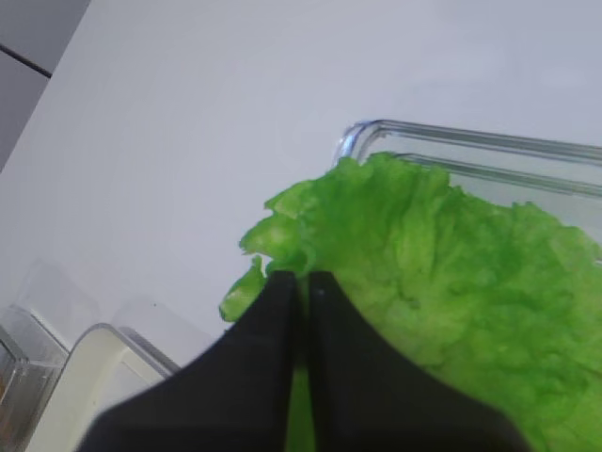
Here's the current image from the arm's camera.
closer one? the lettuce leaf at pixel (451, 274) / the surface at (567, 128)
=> The lettuce leaf at pixel (451, 274).
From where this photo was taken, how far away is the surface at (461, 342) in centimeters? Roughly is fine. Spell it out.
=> Fifteen centimetres.
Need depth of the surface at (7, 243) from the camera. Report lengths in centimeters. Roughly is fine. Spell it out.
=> Forty-seven centimetres.
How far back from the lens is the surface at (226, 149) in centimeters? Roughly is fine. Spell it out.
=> Thirty-two centimetres.
